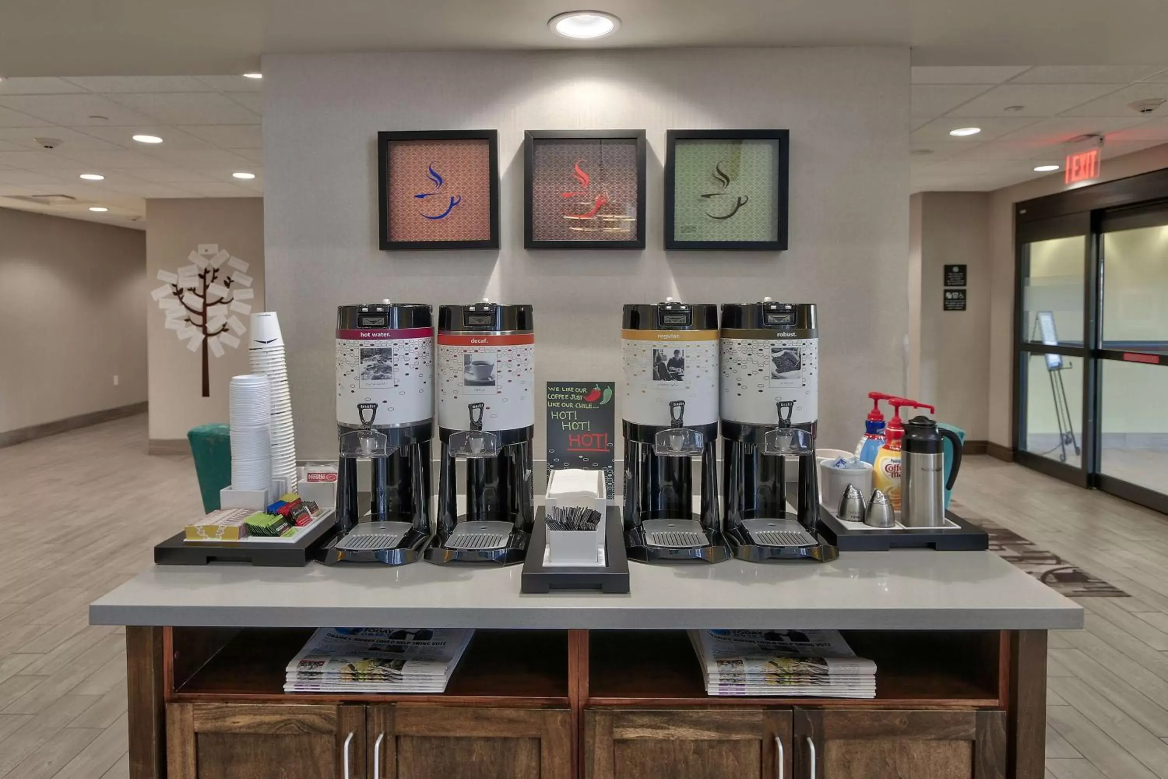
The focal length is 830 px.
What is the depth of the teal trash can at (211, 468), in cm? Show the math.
Opposite edges: (199, 425), (218, 508)
True span ≈ 37.1 cm
Apparent span = √((218 − 199)² + (508 − 425)²) = 85 px
Depth = focal length × true span / apparent span = 830 × 37.1 / 85 = 362.3 cm
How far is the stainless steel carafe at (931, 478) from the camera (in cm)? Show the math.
Opposite edges: (927, 416), (925, 527)
True span ≈ 24.7 cm
Apparent span = √((927 − 925)² + (527 − 416)²) = 111 px
Depth = focal length × true span / apparent span = 830 × 24.7 / 111 = 184.7 cm
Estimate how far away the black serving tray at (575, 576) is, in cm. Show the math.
Opposite edges: (522, 567), (628, 567)
True span ≈ 20.2 cm
Apparent span = 628 − 522 = 106 px
Depth = focal length × true span / apparent span = 830 × 20.2 / 106 = 158.2 cm
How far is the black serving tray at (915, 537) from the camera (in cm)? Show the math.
Opposite edges: (820, 527), (988, 535)
True span ≈ 36.6 cm
Apparent span = √((988 − 820)² + (535 − 527)²) = 168 px
Depth = focal length × true span / apparent span = 830 × 36.6 / 168 = 180.8 cm
